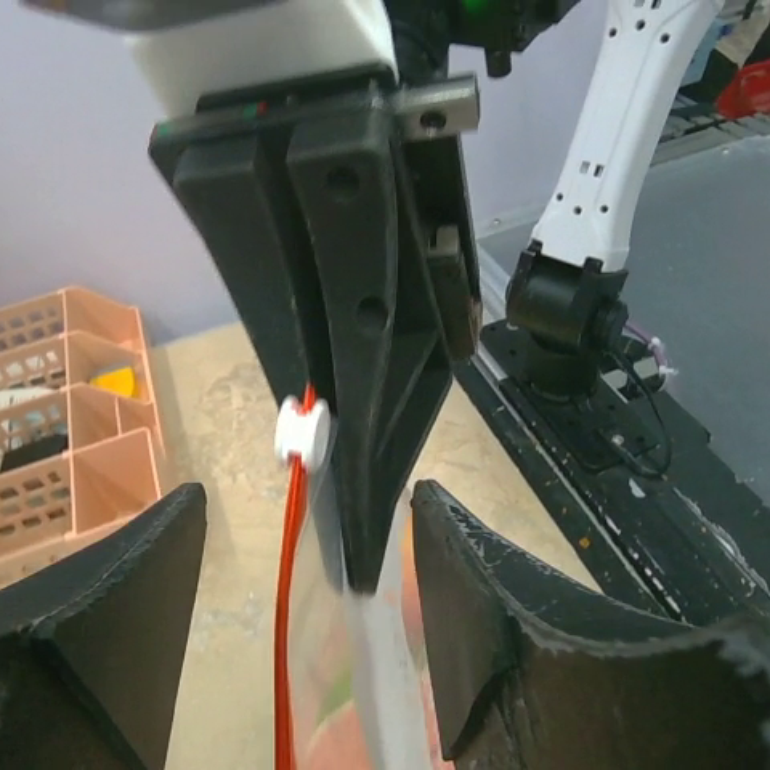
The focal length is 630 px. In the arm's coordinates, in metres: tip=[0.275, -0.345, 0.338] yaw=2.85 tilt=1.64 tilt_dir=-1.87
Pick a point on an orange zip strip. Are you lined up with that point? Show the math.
Orange zip strip: at (303, 490)
Where the gripper would land if lowered vertically: (327, 560)
Error right in the picture: about -0.002 m
Error up in the picture: about 0.008 m
Picture right, in the arm's axes = (cos(yaw), sin(yaw)) = (cos(2.85), sin(2.85)) = (-0.958, 0.287)
Picture up, in the arm's axes = (-sin(yaw), cos(yaw)) = (-0.287, -0.958)
Move = error right * picture right + error up * picture up = -0.002 * (-0.958, 0.287) + 0.008 * (-0.287, -0.958) = (0.000, -0.008) m
New position = tip + move = (0.275, -0.345) + (0.000, -0.008) = (0.275, -0.353) m
Distance to move = sqrt(0.000^2 + (-0.008)^2) = 0.008 m
Lined up (within 0.02 m)? 0.008 < 0.02, so yes
